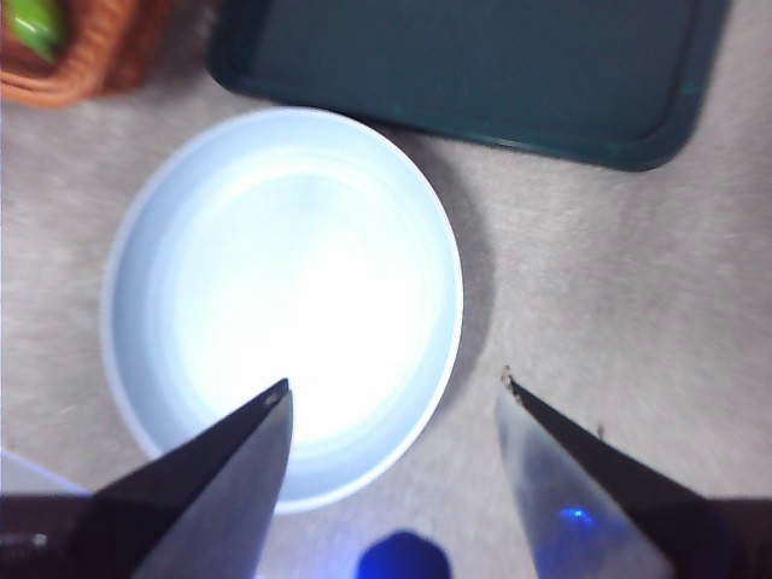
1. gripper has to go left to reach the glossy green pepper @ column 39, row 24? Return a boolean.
True
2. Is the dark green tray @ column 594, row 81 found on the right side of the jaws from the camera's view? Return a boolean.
True
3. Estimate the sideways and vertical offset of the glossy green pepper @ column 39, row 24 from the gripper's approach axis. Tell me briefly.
You'd move 21cm left and 10cm up.
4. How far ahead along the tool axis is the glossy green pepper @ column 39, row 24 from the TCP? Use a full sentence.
In the gripper's forward direction, the gap from the tips to the glossy green pepper @ column 39, row 24 measures 24cm.
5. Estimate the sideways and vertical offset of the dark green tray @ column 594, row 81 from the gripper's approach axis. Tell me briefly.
It's 9cm right and 7cm up in the gripper's frame.
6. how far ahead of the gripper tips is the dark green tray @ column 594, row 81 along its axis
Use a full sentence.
The forward offset of the dark green tray @ column 594, row 81 from the gripper's fingertips along the gripper's pointing direction is 16cm.
